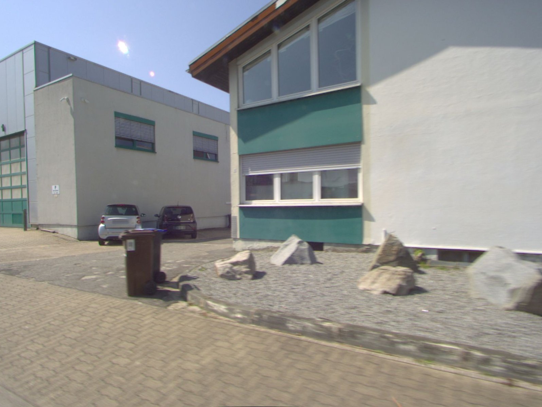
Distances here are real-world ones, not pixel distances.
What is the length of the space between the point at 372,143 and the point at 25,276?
783cm

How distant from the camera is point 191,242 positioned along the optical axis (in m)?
12.9

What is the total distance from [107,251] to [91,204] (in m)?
4.93

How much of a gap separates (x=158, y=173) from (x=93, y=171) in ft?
12.1

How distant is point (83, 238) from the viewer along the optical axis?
14.1 m

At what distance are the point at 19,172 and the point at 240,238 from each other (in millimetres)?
14534

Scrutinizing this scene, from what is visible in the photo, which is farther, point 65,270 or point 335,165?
point 335,165

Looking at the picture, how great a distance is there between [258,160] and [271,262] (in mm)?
3482

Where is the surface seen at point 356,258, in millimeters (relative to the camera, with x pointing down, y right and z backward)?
(1168, 1865, -7342)

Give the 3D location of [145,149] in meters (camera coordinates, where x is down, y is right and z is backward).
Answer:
(-3.27, -7.91, -20.60)

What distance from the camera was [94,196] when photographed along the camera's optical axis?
47.5 feet

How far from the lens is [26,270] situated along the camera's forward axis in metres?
6.74

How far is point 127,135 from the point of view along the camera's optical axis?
1619cm

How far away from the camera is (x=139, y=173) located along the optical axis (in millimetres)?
16706

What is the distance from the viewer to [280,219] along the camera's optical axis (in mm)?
9039

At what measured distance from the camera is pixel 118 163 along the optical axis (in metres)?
15.6

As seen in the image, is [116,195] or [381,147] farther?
[116,195]

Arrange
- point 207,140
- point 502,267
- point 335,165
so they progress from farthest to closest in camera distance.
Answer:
1. point 207,140
2. point 335,165
3. point 502,267

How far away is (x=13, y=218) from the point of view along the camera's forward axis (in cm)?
1746

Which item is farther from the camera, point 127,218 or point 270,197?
point 127,218

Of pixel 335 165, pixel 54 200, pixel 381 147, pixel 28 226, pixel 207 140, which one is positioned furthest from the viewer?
pixel 207 140

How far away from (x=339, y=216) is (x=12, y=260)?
331 inches

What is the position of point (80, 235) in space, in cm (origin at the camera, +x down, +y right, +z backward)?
(133, -825, -1404)
